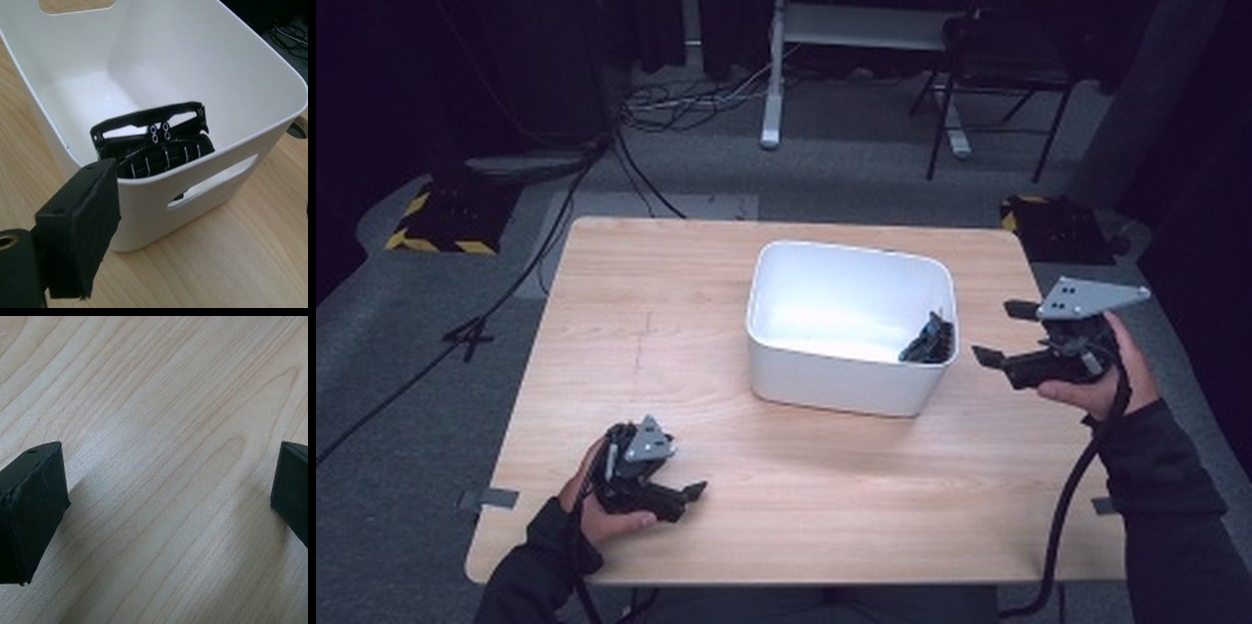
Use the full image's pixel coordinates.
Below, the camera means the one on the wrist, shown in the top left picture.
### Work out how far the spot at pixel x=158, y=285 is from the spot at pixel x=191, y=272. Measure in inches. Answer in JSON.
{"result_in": 1.3}

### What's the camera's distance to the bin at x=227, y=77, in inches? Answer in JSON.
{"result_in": 11.3}

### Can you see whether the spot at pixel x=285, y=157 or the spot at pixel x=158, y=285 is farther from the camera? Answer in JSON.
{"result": "spot at pixel x=285, y=157"}

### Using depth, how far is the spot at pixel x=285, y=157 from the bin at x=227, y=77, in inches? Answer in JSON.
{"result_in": 5.5}

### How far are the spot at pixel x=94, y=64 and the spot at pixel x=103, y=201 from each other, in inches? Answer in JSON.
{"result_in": 13.4}

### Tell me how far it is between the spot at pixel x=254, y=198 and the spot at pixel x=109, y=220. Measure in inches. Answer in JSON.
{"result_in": 10.1}

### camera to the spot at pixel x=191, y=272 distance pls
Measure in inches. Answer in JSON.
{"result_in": 10.1}

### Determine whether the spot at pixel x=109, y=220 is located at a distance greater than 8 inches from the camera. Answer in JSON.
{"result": false}

